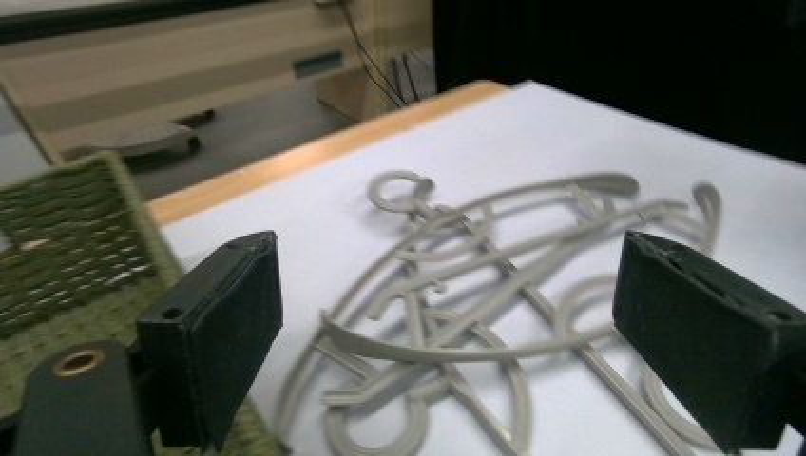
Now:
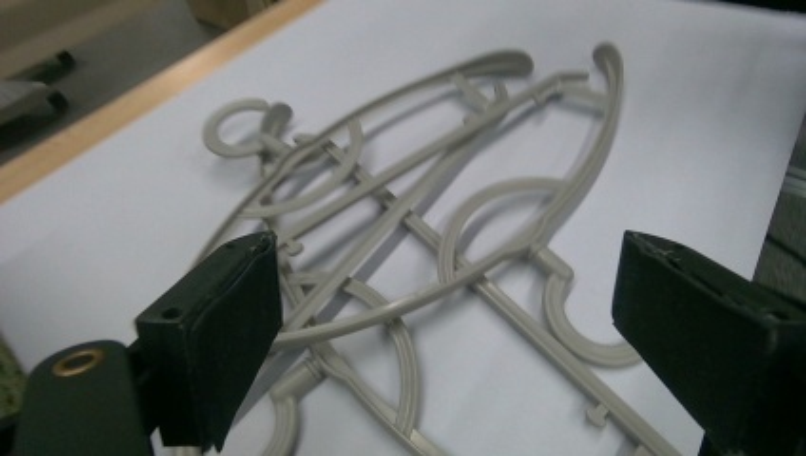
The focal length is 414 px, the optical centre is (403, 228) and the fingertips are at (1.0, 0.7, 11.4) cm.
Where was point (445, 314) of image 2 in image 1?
[554, 368]
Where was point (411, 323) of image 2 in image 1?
[526, 368]
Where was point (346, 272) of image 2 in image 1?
[474, 317]
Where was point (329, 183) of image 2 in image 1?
[462, 247]
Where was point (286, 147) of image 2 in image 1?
[432, 212]
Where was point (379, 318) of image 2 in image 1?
[497, 355]
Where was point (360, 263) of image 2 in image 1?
[485, 312]
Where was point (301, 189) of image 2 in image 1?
[435, 246]
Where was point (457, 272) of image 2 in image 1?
[567, 335]
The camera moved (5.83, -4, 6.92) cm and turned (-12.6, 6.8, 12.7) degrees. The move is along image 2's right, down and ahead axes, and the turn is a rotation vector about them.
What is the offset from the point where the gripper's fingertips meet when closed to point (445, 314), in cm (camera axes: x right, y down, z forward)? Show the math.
Match in image 1: (554, 368)
Lens distortion: small
Without the rotation = (554, 368) rotated by (12.6, -6.8, -12.7) degrees = (511, 241)
Disparity in y = 241 - 314 = -73 px
Pixels from centre = 241 - 228 = 13 px
Depth = (focal length * move down - pixels from centre * move ahead) / disparity = (414 * (-4) - 13 * 6.92) / (-73) = (-1656 - 89.96) / (-73) = -1745.96 / (-73) = 23.9 cm
Right of the camera = (x - centre x) * depth / focal length = (445 - 403) * 23.9 / 414 = 2.4 cm
Down from the camera = (y - centre y) * depth / focal length = (314 - 228) * 23.9 / 414 = 5.0 cm
Offset = (right, down, depth) - fingertips = (2.4, 5.0, 23.9) - (1.0, 0.7, 11.4) = (1.4, 4.3, 12.5) cm
Between the fingers? no
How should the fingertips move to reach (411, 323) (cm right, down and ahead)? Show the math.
Match in image 1: (526, 368)
Lens distortion: small
Without the rotation = (526, 368) rotated by (12.6, -6.8, -12.7) degrees = (486, 247)
Disparity in y = 247 - 323 = -76 px
Pixels from centre = 247 - 228 = 19 px
Depth = (focal length * move down - pixels from centre * move ahead) / disparity = (414 * (-4) - 19 * 6.92) / (-76) = (-1656 - 131.48) / (-76) = -1787.48 / (-76) = 23.5 cm
Right of the camera = (x - centre x) * depth / focal length = (411 - 403) * 23.5 / 414 = 0.5 cm
Down from the camera = (y - centre y) * depth / focal length = (323 - 228) * 23.5 / 414 = 5.4 cm
Offset = (right, down, depth) - fingertips = (0.5, 5.4, 23.5) - (1.0, 0.7, 11.4) = (-0.5, 4.7, 12.1) cm
Between the fingers? no
